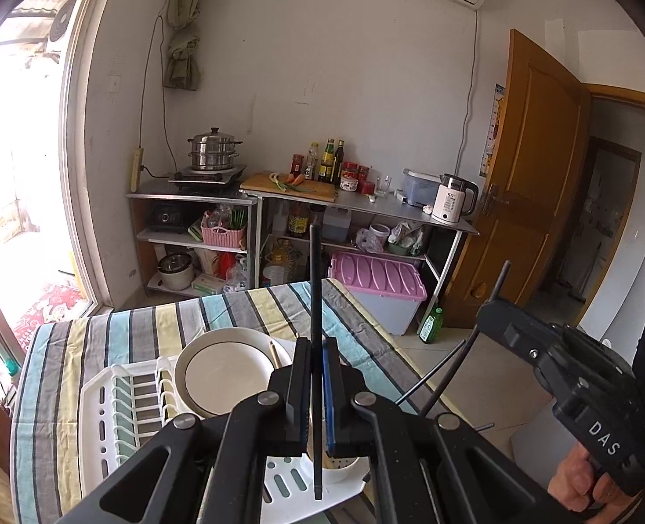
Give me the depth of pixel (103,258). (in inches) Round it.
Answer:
about 40 inches
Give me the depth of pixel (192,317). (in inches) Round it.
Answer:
about 18 inches
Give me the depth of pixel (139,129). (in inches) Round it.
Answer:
about 41 inches
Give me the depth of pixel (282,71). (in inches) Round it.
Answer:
about 50 inches
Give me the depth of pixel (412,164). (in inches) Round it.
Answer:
about 60 inches
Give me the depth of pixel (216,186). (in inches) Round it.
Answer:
about 46 inches
